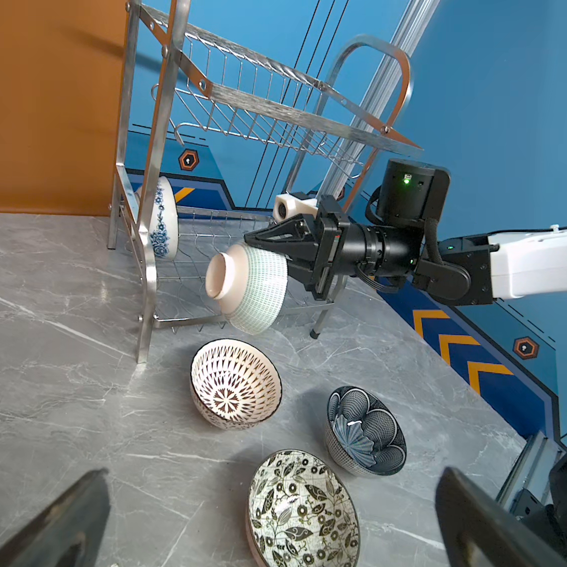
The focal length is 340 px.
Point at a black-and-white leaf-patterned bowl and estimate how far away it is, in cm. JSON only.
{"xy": [303, 522], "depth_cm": 35.5}
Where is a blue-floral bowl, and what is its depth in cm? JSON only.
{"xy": [363, 434], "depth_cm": 46.6}
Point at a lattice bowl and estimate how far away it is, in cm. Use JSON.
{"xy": [236, 383], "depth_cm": 44.3}
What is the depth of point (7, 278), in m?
0.435
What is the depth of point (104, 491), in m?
0.091
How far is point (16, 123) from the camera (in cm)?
49.2
